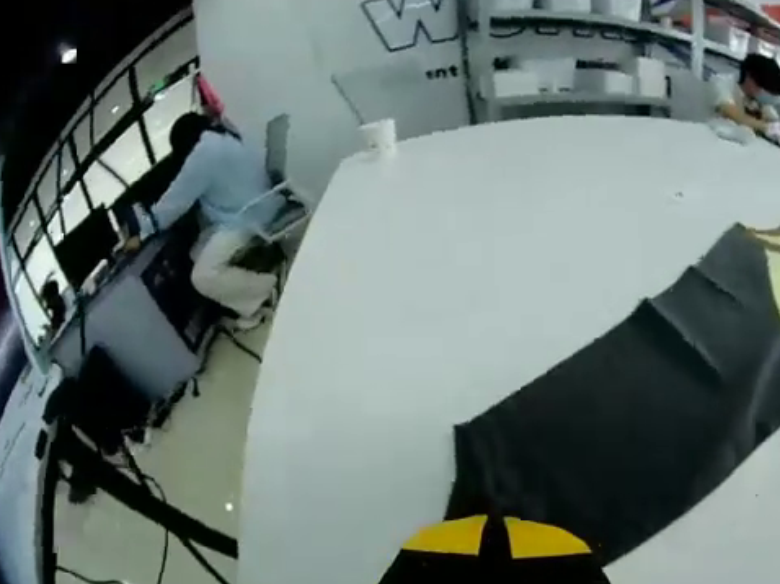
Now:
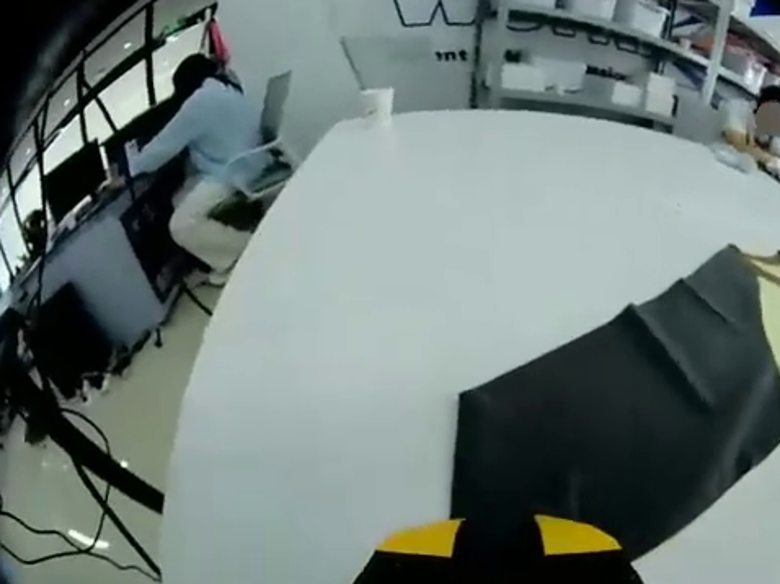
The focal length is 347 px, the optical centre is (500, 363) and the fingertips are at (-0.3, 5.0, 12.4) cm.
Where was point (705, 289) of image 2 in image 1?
[715, 272]
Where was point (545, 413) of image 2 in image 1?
[576, 410]
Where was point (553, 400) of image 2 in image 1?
[580, 399]
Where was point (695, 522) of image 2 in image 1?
[714, 493]
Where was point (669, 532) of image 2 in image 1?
[690, 504]
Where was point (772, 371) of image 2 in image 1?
out of view
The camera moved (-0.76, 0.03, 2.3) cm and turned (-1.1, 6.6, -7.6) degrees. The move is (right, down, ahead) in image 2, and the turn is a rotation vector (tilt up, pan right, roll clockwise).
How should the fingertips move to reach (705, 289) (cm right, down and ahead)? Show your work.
Match in image 1: (715, 272)
Lens distortion: too large to triangulate
Depth ≈ 25.2 cm
Right of the camera ≈ 17.4 cm
Down from the camera ≈ -6.3 cm
From the fingertips = (right, down, depth) − fingertips = (17.4, -6.3, 25.2) − (-0.3, 5.0, 12.4) = (17.7, -11.3, 12.8) cm
Is that point where the fingertips would close? no
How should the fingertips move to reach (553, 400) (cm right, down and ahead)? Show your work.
Match in image 1: (580, 399)
Lens distortion: small
Corrected for the turn = (580, 399) rotated by (1.1, -6.6, 7.6) degrees = (534, 399)
Disparity in x = 534 − 553 = -19 px
Pixels from centre = 534 − 500 = 34 px
Depth = (focal length × move right − pixels from centre × move ahead) ÷ disparity = (347 × (-0.76) − 34 × 2.3) ÷ (-19) = (-263.72 − 78.2) ÷ (-19) = -341.92 ÷ (-19) = 18.0 cm
Right of the camera = (x − centre x) × depth ÷ focal length = (553 − 500) × 18.0 ÷ 347 = 2.7 cm
Down from the camera = (y − centre y) × depth ÷ focal length = (400 − 363) × 18.0 ÷ 347 = 1.9 cm
From the fingertips = (right, down, depth) − fingertips = (2.7, 1.9, 18.0) − (-0.3, 5.0, 12.4) = (3.0, -3.1, 5.6) cm
Is that point where the fingertips would close? no
